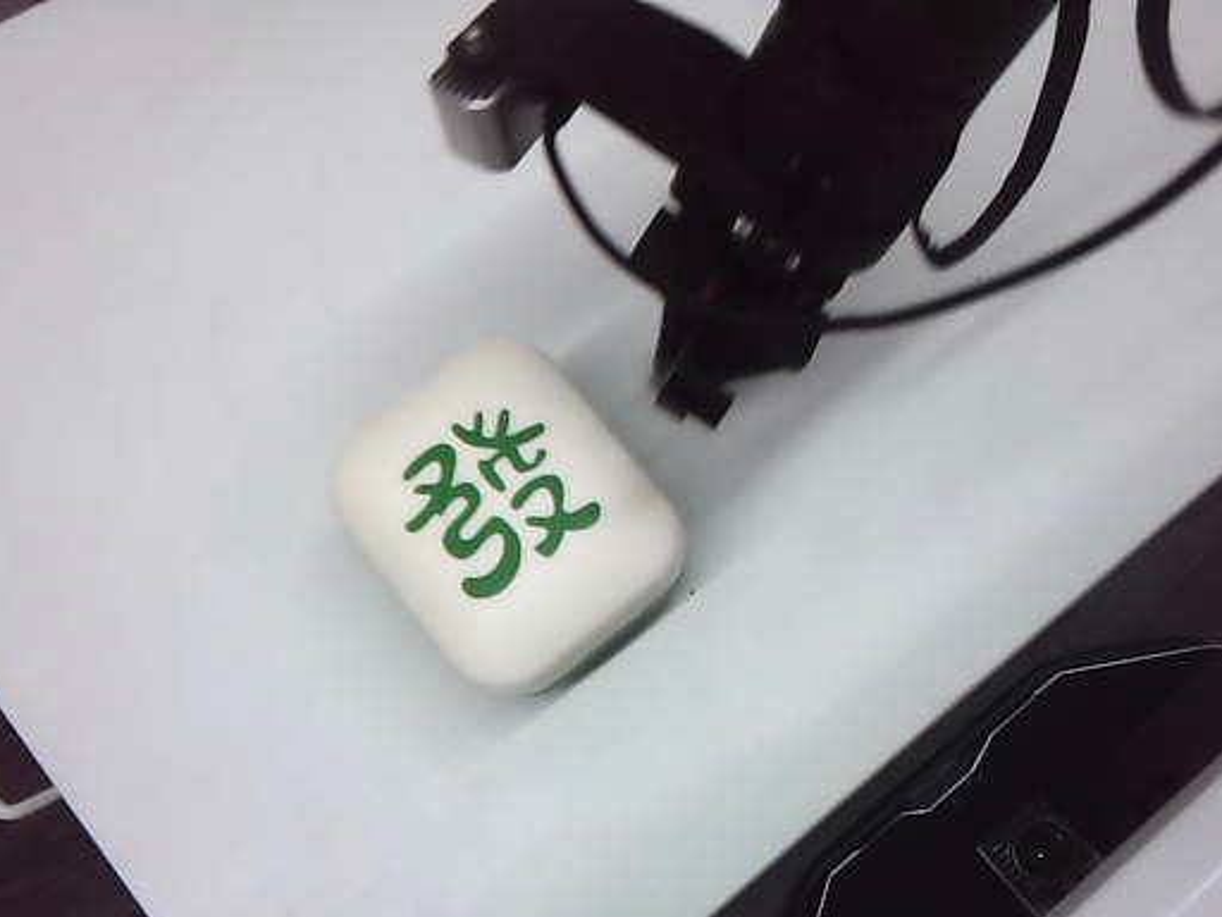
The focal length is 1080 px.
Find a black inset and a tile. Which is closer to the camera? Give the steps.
Black inset: pixel (1017, 887), depth ~ 91.0 cm
Tile: pixel (509, 512), depth ~ 35.3 cm
Comparison: 35.3 < 91.0
Closer to the camera: tile
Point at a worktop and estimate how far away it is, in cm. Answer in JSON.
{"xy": [232, 239], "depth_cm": 43.7}
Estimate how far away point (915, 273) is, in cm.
43.2
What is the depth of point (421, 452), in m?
0.356
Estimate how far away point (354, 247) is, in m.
0.437
